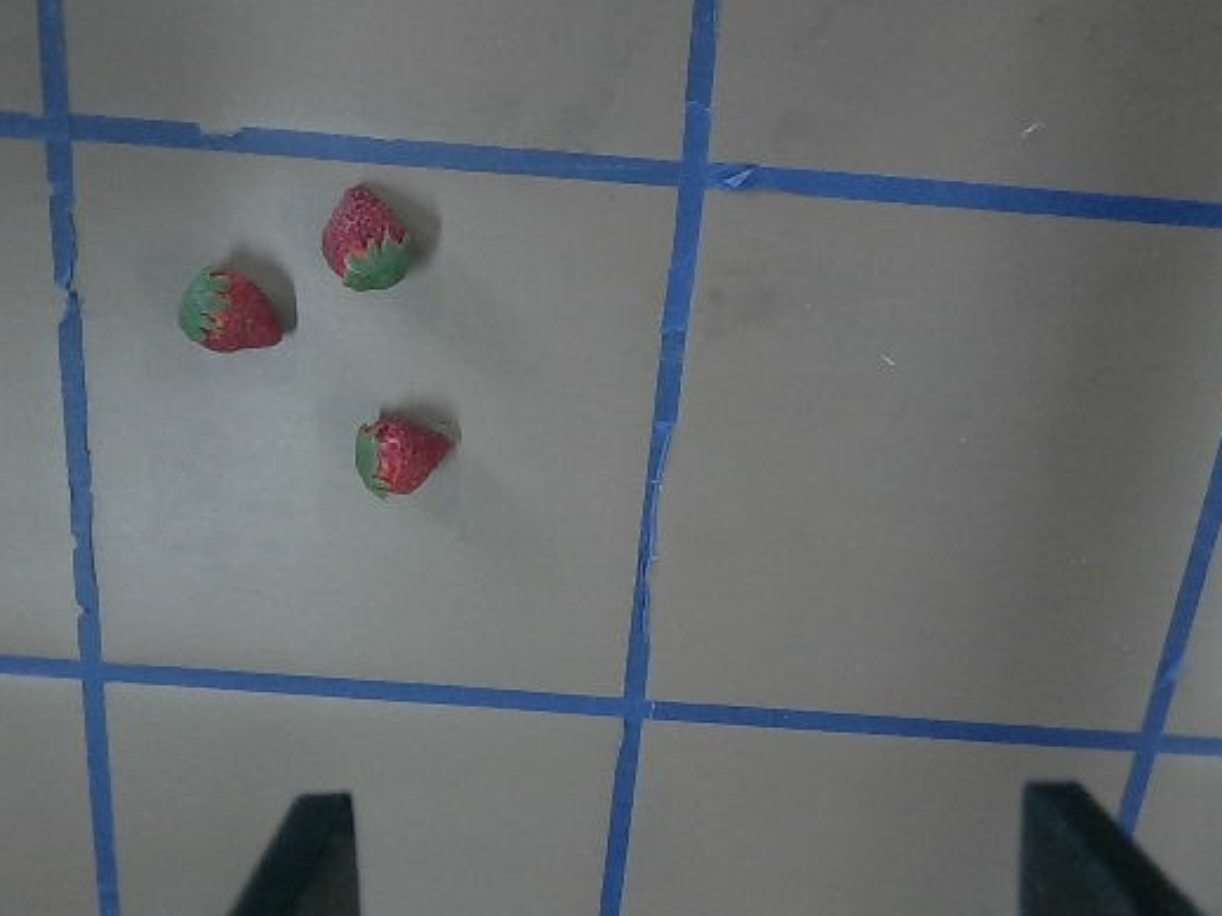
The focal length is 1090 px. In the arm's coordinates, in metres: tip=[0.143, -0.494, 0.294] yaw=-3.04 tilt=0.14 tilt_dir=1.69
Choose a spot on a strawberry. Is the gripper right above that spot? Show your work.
Strawberry: at (368, 250)
Where the gripper would land: (632, 385)
Gap right in the image ≈ -0.097 m
Gap up in the image ≈ 0.060 m
Image right, in the arm's axes = (cos(yaw), sin(yaw)) = (cos(-3.04), sin(-3.04)) = (-0.995, -0.101)
Image up, in the arm's axes = (-sin(yaw), cos(yaw)) = (0.101, -0.995)
Move = gap right × image right + gap up × image up = -0.097 × (-0.995, -0.101) + 0.060 × (0.101, -0.995) = (0.103, -0.050) m
Target = tip + move = (0.143, -0.494) + (0.103, -0.050) = (0.246, -0.544) m
Length of the move = √(0.103² + (-0.050)²) = 0.114 m
Lined up (within 0.02 m)? 0.114 ≥ 0.02, so no
